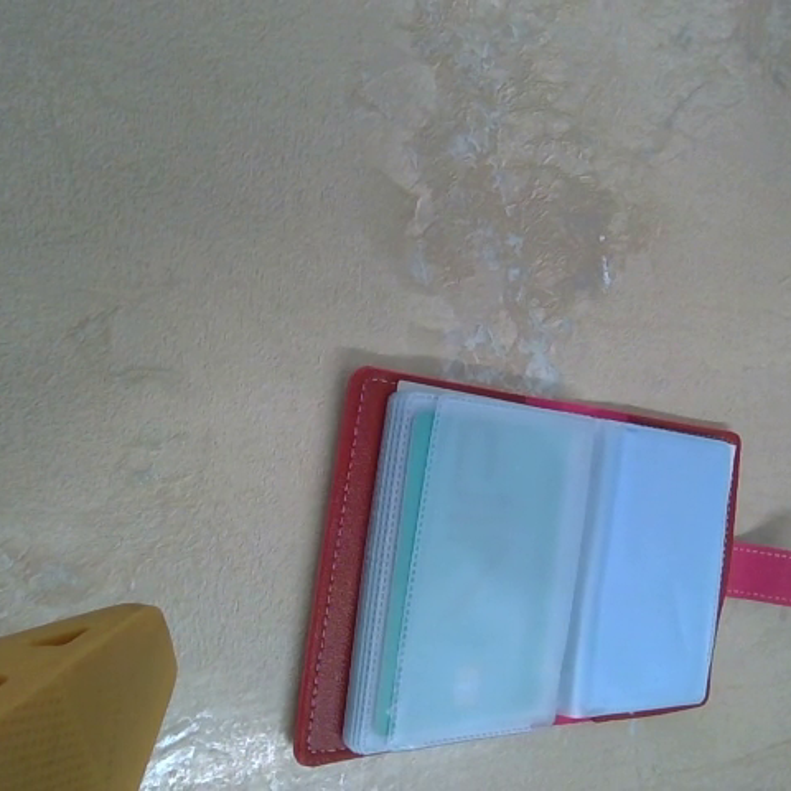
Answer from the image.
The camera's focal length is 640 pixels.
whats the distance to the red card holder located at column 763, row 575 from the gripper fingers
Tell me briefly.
My estimate: 7.6 inches.
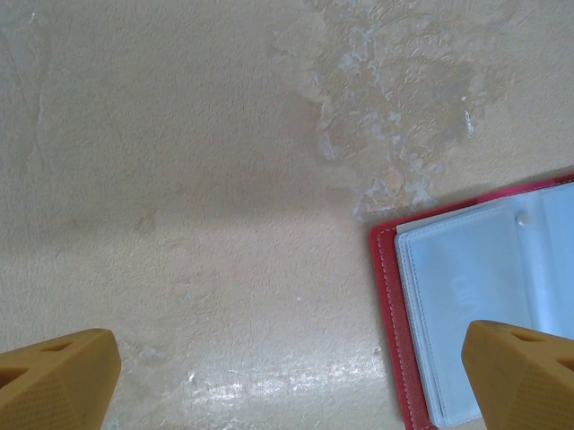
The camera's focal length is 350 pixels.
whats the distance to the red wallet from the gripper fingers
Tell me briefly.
My estimate: 3.1 inches.
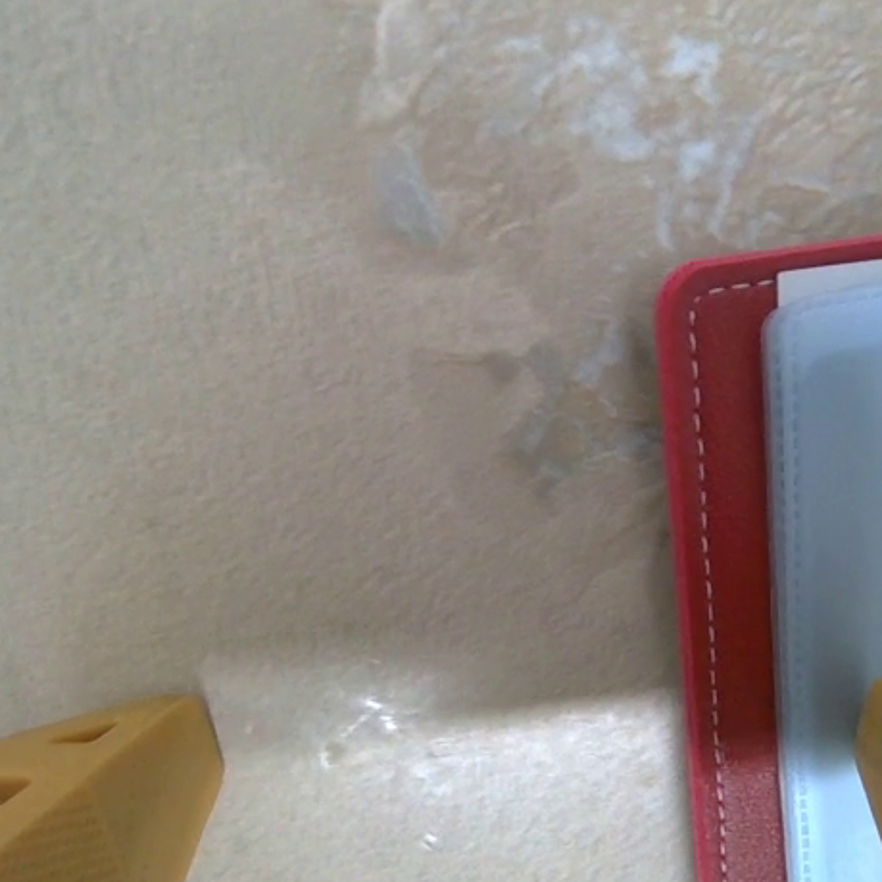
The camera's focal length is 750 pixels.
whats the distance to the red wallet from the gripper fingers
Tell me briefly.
My estimate: 2.2 inches.
